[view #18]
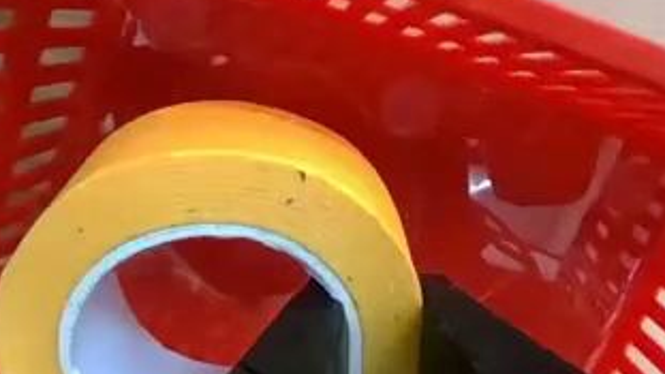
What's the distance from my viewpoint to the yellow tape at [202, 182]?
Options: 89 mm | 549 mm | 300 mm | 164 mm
89 mm
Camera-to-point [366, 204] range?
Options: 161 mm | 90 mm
90 mm
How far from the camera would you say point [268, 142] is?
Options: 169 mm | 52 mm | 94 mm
94 mm
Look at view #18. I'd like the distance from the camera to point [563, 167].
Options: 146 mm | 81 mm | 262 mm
146 mm
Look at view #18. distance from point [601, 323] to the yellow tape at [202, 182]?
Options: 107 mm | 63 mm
107 mm
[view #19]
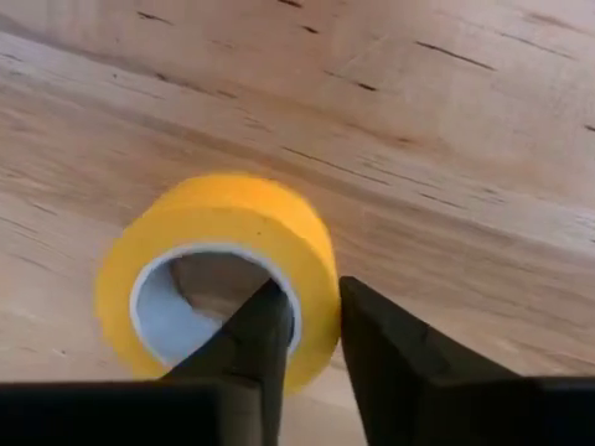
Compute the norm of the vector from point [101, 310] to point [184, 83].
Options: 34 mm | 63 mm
63 mm
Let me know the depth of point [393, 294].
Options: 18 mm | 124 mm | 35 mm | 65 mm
124 mm
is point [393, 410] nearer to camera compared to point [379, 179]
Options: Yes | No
Yes
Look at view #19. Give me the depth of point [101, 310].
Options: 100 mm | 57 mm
100 mm
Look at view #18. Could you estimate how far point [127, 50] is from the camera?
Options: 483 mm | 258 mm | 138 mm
138 mm
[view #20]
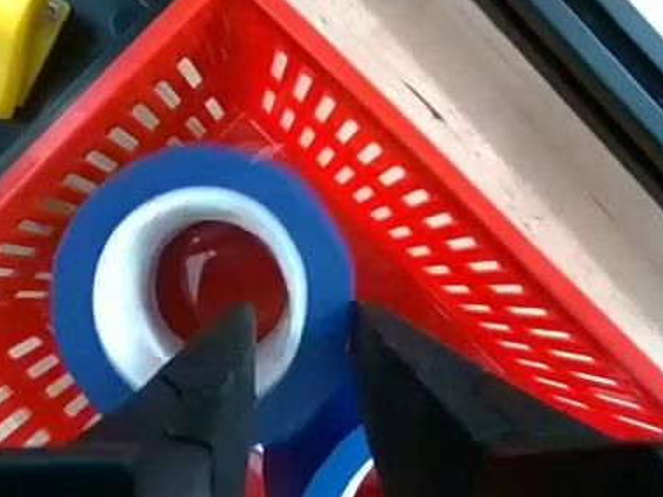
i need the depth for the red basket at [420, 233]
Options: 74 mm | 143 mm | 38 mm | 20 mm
143 mm
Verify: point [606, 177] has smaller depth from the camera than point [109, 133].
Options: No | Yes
No
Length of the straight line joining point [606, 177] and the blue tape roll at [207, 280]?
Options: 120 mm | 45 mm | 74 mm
120 mm
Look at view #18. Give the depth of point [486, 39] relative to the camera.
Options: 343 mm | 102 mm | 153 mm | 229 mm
102 mm
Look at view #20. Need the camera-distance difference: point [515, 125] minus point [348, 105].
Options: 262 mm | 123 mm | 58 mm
58 mm
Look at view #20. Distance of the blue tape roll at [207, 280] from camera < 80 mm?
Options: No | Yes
No
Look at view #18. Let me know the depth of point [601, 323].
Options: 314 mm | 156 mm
156 mm
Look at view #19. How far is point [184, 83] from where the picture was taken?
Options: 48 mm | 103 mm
103 mm
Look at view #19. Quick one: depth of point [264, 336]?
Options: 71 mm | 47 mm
71 mm
